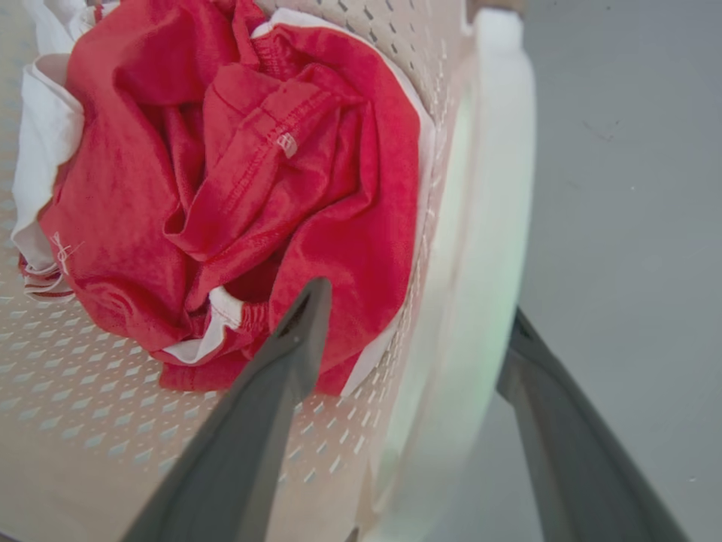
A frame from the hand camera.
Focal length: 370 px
### At what distance from the camera does the spot at pixel (241, 286) appear? (Unit: cm) Answer in JSON.
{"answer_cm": 20.9}

### please estimate depth for the spot at pixel (173, 239)
(Unit: cm) Answer in JSON.
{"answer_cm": 19.3}

### Find the depth of the spot at pixel (605, 83). (Unit: cm) Answer in JSON.
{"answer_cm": 19.2}

### Tell me if the spot at pixel (47, 382) is beyond 34 cm from the camera. Answer in JSON.
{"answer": false}

### Find the real distance, not the image one, between the spot at pixel (47, 382) and the spot at pixel (241, 286). (Unit: cm) Answer in JSON.
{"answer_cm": 11.6}

### Depth to the spot at pixel (56, 235), please. (Unit: cm) Answer in JSON.
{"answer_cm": 20.5}

### Tell me the distance between the spot at pixel (580, 19) and the spot at pixel (152, 72). (Unit: cm) Answer in JSON.
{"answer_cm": 22.7}

